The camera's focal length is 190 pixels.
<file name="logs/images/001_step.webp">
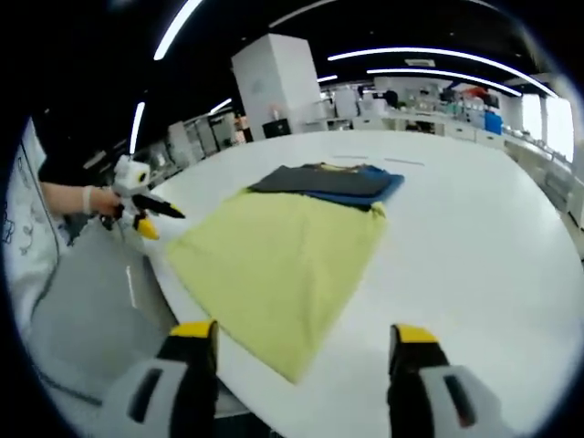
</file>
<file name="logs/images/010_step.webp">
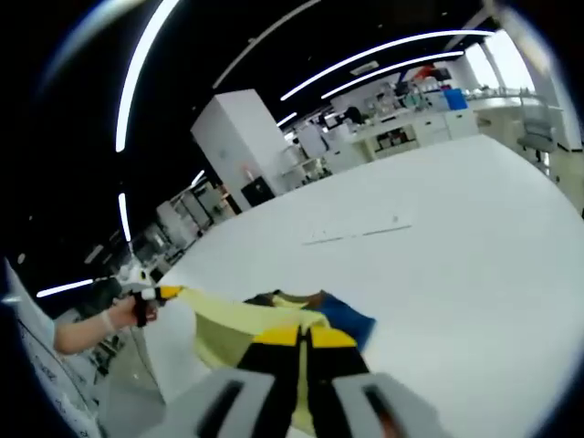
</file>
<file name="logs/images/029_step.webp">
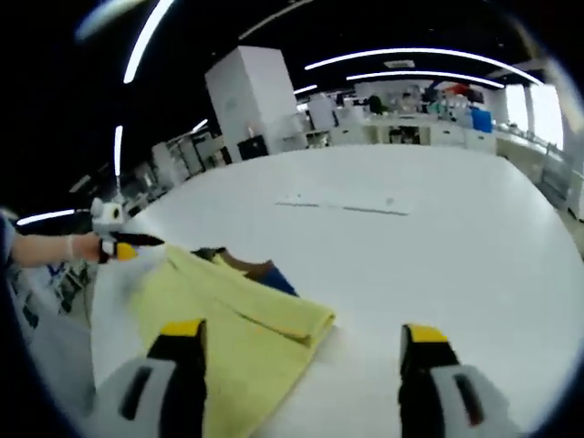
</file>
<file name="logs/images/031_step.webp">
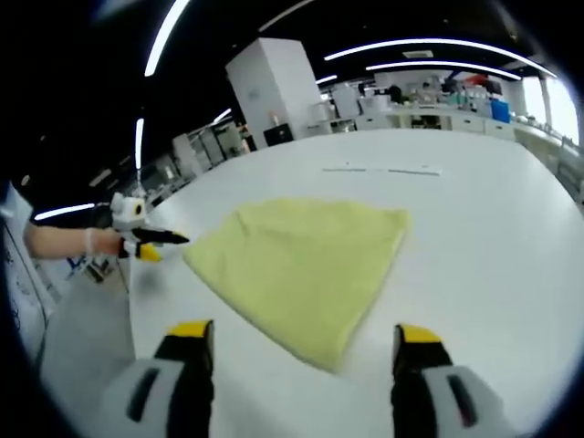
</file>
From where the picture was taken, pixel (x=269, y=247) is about 264mm away.
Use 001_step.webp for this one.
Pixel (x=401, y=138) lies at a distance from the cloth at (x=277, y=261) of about 761mm.
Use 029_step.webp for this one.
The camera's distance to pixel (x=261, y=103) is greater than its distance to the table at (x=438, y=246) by 2024mm.
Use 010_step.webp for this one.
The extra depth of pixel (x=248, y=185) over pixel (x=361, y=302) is 2438mm.
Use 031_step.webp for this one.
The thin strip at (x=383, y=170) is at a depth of 374mm.
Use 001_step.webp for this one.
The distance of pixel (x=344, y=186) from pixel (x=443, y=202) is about 182mm.
